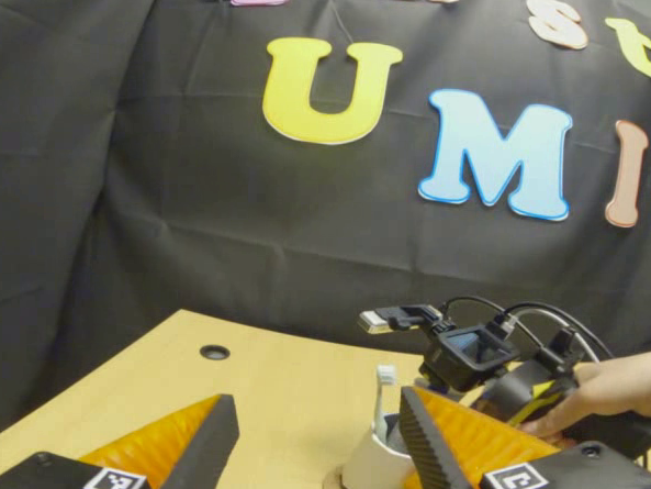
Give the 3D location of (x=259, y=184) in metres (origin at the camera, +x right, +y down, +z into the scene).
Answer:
(-0.165, -0.172, 0.857)

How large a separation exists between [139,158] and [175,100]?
21.7cm

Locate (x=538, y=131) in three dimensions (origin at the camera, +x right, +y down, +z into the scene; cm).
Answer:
(57.2, -33.8, 76.9)

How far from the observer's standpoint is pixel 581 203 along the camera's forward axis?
0.769m

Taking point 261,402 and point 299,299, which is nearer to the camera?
point 261,402

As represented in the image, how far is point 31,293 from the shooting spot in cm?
69.8

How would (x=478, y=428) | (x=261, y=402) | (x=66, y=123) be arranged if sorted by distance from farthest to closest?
(x=66, y=123) → (x=261, y=402) → (x=478, y=428)

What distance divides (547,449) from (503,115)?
0.933 metres

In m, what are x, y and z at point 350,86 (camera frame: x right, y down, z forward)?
(0.068, -0.471, 0.836)

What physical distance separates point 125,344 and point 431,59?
1306 mm

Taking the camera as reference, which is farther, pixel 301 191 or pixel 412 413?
pixel 301 191

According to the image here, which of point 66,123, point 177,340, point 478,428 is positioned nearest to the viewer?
point 478,428

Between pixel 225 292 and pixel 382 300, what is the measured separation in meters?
0.403

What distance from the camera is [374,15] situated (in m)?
0.815

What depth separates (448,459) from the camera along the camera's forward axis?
0.083 metres

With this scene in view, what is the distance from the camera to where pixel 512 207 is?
0.796 metres

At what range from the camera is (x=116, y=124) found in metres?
0.886

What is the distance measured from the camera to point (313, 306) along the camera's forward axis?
864 mm

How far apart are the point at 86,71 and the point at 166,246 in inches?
25.94

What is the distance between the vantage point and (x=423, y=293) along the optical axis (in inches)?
32.89

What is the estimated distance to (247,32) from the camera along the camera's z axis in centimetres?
85.0

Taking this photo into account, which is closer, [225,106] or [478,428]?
[478,428]

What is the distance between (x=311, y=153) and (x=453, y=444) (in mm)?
819
